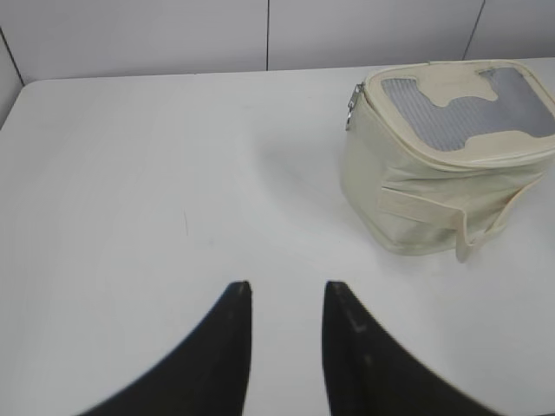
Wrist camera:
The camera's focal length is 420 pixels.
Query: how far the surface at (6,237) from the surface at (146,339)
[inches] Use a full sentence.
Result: The distance of the surface at (6,237) from the surface at (146,339) is about 7.7 in.
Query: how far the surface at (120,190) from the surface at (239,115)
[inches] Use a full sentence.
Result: The distance of the surface at (120,190) from the surface at (239,115) is about 7.8 in.
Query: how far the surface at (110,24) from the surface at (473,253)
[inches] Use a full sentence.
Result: The distance of the surface at (110,24) from the surface at (473,253) is about 21.8 in.
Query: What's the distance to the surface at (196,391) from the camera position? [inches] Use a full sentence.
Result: The surface at (196,391) appears at a camera distance of 2.7 in.
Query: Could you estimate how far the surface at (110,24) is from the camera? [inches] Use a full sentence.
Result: The camera's distance to the surface at (110,24) comes out to 23.6 in.
